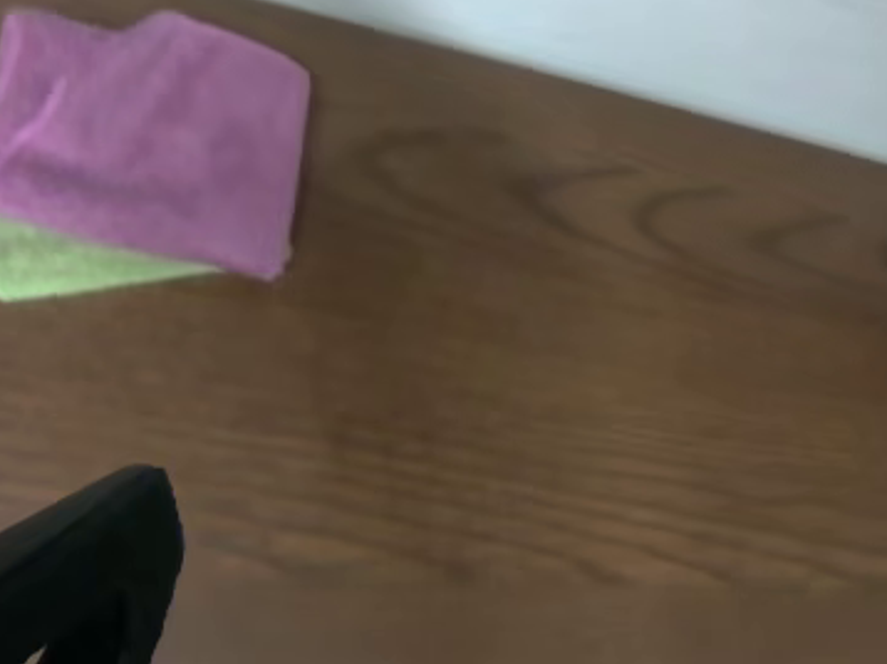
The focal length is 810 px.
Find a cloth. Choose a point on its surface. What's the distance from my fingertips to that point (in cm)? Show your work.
Where the fingertips would meet: pixel (531, 508), depth ≈ 9.5 cm
Cloth: pixel (139, 152), depth ≈ 39.7 cm
Forward = object depth - fingertip depth = 39.7 - 9.5 = 30.2 cm
Right of the fingertips ≈ -19.7 cm
Down from the fingertips ≈ -6.9 cm
Distance = sqrt(forward^2 + right^2 + down^2) = sqrt(30.2^2 + (-19.7)^2 + (-6.9)^2) = 36.7 cm
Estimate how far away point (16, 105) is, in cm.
37.0
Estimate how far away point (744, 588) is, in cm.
50.3
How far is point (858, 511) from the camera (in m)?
0.561
